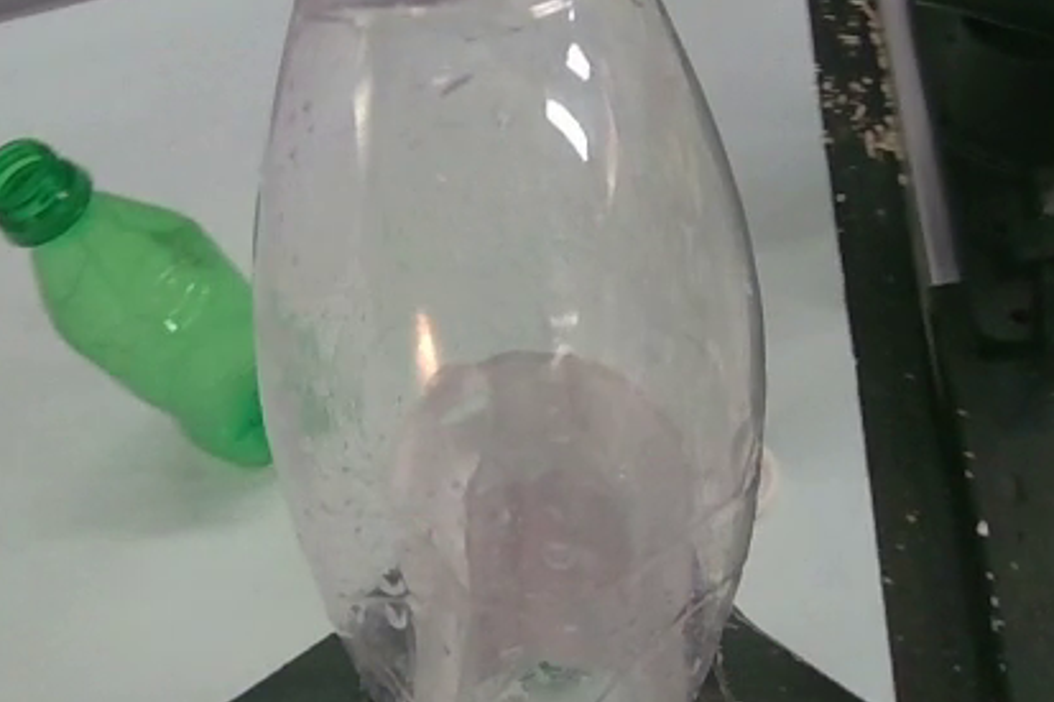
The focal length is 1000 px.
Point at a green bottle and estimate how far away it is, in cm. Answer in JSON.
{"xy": [146, 297], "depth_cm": 32.7}
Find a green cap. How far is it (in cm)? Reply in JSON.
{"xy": [29, 187], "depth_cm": 29.9}
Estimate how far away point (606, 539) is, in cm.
8.1
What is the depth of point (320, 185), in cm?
7.7
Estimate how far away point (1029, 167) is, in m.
0.365
